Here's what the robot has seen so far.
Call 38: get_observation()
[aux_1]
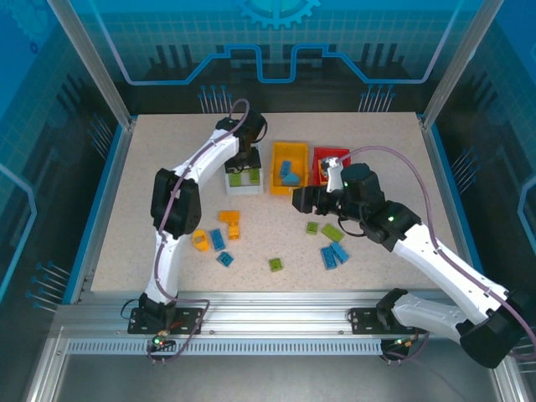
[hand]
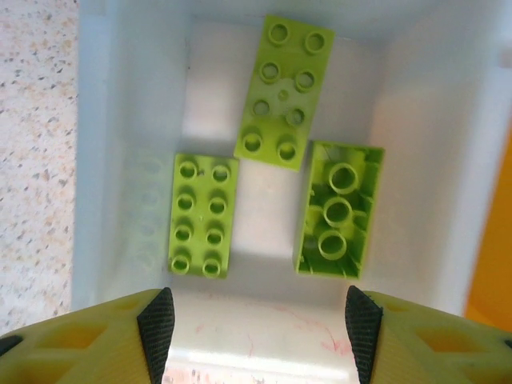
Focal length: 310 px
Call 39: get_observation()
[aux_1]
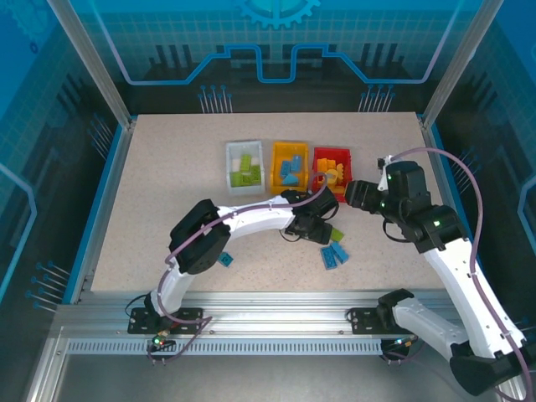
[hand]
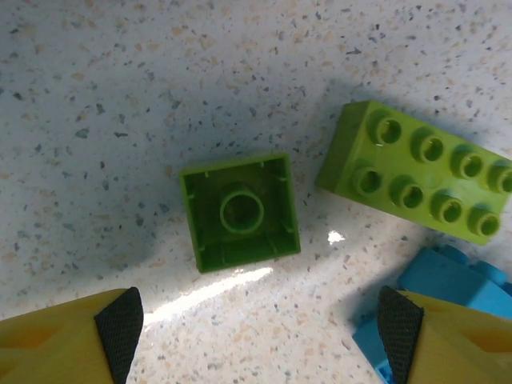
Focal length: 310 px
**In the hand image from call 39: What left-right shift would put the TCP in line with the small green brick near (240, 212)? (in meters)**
0.007 meters to the left

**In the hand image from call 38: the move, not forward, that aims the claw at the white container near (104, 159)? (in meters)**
0.045 meters to the left / 0.040 meters up

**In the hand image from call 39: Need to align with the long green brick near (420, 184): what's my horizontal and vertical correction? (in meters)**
0.052 meters to the right / 0.029 meters up

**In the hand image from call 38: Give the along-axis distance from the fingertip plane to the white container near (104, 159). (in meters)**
0.016 meters

